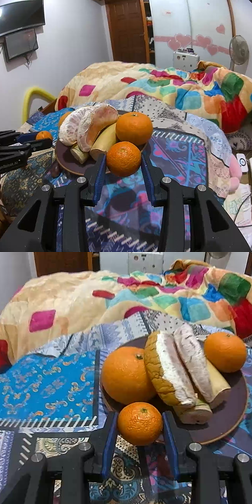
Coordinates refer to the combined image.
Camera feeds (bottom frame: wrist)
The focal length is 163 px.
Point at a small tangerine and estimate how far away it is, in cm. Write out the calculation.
Position in the image: (139, 423)
Edge pixels: (140, 401), (140, 446)
Apparent size = 446 − 401 = 45 px
Real size ≈ 3.1 cm
Distance = focal length × real size / apparent size = 163 × 3.1 / 45 = 11.2 cm
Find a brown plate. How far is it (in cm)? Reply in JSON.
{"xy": [233, 416], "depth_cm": 15.9}
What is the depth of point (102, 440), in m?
0.084
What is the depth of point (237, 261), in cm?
120.7
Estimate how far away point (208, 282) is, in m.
0.647
